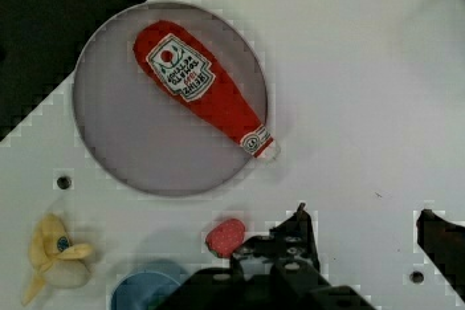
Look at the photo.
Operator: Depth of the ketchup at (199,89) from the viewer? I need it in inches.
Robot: 19.3 inches, roughly.
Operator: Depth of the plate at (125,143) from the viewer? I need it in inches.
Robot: 20.7 inches, roughly.
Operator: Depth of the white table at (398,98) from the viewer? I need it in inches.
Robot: 21.3 inches, roughly.
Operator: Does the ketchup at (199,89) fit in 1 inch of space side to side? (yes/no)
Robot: No.
